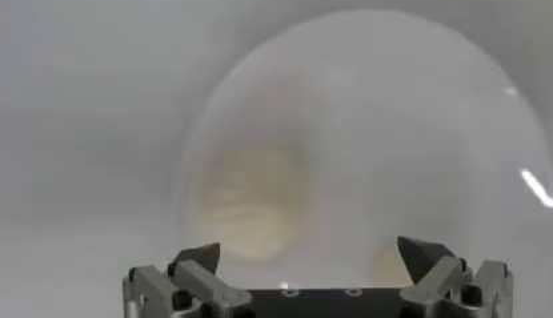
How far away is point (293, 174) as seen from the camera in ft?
1.11

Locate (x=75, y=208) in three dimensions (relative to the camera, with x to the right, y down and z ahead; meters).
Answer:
(-0.144, 0.035, 0.319)

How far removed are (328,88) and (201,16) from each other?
111mm

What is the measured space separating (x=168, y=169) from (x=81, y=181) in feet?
0.20

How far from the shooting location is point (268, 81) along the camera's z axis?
12.86 inches

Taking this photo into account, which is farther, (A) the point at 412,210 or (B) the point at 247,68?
(A) the point at 412,210

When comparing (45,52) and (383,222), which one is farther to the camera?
(383,222)

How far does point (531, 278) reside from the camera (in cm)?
37.2

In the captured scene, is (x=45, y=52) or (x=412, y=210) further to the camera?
(x=412, y=210)

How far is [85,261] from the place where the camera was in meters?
0.32

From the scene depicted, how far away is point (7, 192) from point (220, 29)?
191 mm

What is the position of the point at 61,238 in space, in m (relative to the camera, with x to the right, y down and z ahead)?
(-0.152, 0.057, 0.317)

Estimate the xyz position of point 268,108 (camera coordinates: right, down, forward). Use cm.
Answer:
(-0.6, -3.8, 33.1)

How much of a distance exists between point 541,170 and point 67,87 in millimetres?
383

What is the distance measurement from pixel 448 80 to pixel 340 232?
15.1 centimetres

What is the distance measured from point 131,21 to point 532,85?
34.2 centimetres

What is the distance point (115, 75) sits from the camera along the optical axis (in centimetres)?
32.3

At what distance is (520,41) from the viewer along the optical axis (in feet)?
1.24

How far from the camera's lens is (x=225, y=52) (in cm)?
33.6

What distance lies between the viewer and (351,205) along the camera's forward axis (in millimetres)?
349

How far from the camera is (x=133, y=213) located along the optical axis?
32.5 centimetres
